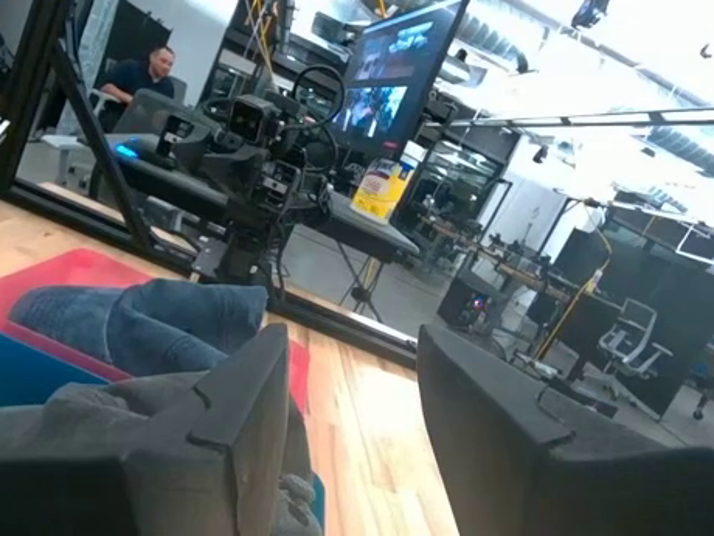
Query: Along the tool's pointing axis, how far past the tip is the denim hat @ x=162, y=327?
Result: The denim hat @ x=162, y=327: 23.7 cm.
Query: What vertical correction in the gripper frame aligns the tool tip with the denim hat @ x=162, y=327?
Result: It's 12.4 cm down in the gripper's frame.
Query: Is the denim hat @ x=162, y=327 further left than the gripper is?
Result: yes
